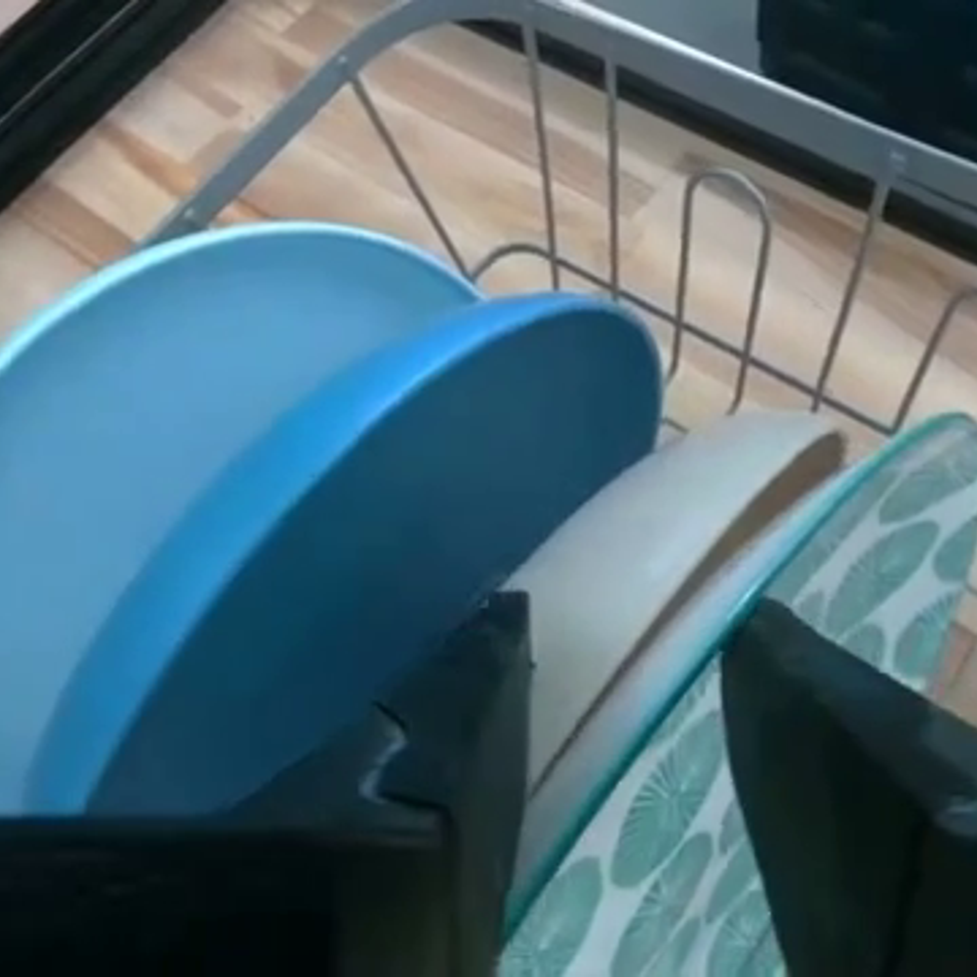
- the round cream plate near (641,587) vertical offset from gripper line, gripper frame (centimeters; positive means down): -1.0
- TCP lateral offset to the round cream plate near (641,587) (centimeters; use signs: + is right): -0.3
